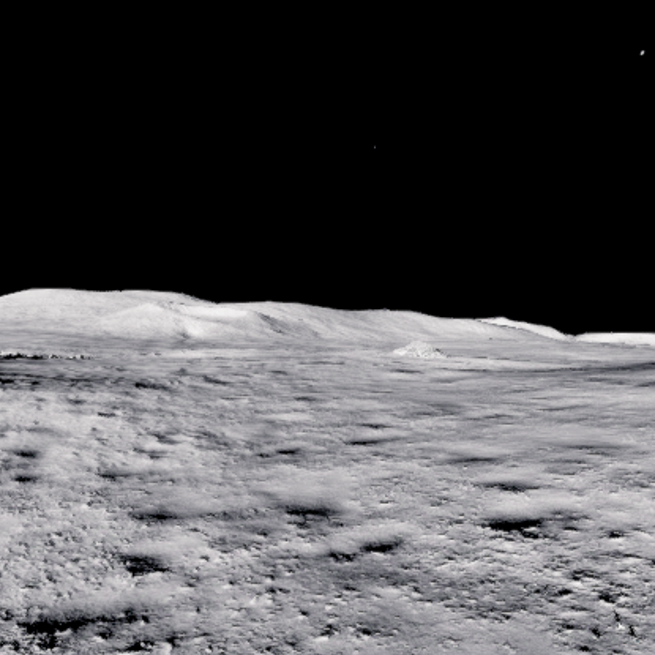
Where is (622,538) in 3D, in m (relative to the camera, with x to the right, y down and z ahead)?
(2.63, 1.89, 4.76)

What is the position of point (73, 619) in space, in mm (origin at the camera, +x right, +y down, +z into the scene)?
(-2026, 2316, 4084)

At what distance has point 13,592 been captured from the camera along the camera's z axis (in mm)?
4589

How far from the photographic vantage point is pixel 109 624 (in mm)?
3965

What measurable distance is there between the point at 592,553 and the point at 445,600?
1.50 metres

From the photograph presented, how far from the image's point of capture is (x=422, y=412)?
10867 mm

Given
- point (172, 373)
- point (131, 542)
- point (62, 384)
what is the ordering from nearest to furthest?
point (131, 542) → point (62, 384) → point (172, 373)

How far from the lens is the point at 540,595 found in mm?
4039

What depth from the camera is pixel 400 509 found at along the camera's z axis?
5903 mm

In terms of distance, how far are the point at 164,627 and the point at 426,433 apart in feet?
20.8

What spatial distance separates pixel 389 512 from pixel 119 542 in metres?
2.95

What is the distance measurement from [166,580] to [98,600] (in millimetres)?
575

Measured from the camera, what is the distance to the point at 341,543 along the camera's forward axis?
519 centimetres

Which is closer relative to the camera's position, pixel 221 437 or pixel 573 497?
pixel 573 497

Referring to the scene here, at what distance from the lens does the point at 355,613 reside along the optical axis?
387 cm

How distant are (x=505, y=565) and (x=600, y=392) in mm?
8088

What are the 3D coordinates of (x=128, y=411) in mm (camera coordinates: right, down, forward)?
(-4682, 1969, 11797)

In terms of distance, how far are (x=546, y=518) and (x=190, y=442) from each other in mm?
6426

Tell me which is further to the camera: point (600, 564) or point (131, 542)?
point (131, 542)

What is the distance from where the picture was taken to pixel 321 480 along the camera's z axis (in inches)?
284

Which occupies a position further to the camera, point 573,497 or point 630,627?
point 573,497

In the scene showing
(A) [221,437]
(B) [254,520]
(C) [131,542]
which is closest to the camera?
(C) [131,542]

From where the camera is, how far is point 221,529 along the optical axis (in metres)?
5.71
